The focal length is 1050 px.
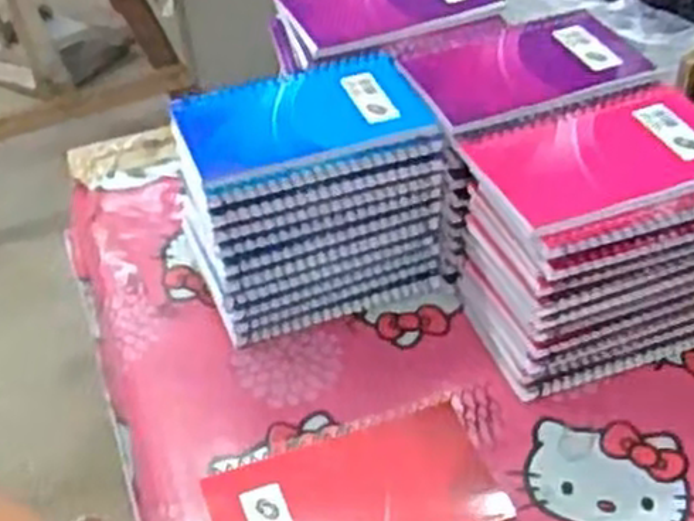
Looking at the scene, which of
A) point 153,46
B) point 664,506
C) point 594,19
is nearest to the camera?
point 664,506

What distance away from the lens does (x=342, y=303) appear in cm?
62.5

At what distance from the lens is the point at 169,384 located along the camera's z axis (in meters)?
0.60

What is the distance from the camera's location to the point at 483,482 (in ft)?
1.74

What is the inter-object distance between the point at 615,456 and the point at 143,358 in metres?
0.27

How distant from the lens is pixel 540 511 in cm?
51.7

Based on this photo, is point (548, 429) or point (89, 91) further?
point (89, 91)

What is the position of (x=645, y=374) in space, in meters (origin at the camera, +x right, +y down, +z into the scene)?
(0.167, 0.064, 0.581)

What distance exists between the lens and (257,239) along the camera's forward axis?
22.57 inches

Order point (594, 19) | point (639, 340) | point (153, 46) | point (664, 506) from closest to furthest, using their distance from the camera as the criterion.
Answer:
1. point (664, 506)
2. point (639, 340)
3. point (594, 19)
4. point (153, 46)

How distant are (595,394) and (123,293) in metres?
0.29

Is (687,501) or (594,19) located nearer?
(687,501)

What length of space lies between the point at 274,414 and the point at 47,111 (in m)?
1.28

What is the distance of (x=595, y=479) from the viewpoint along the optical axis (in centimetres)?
53.2

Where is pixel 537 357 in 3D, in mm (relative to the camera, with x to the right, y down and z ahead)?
(101, 52, 552)

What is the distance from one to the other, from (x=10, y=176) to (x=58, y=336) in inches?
11.06

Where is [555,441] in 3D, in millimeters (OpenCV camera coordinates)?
(111, 96, 550)

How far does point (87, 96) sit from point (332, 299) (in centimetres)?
123.1

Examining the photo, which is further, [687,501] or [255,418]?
[255,418]

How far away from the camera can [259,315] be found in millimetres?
606

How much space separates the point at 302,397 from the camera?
0.58m

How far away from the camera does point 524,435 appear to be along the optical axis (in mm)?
551
